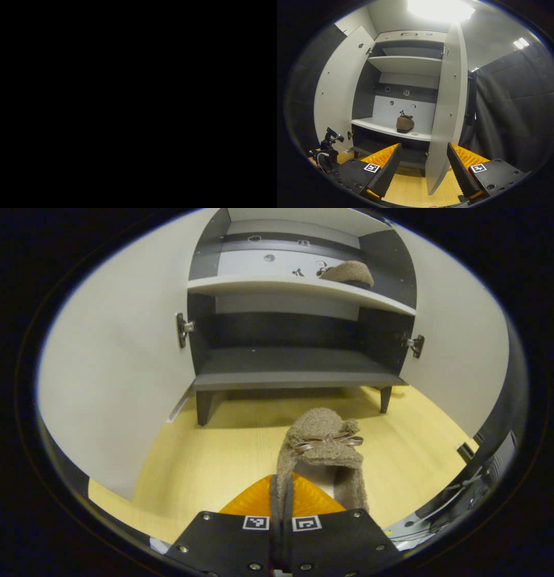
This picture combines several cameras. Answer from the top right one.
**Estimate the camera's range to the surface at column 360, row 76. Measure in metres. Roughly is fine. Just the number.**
0.48

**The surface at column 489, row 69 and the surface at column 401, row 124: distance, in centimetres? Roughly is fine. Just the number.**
131

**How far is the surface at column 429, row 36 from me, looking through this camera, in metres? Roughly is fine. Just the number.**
0.44

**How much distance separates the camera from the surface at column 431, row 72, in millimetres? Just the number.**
625

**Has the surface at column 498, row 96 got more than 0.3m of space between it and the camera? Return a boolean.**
True

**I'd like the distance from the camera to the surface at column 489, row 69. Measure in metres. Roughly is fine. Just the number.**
0.87

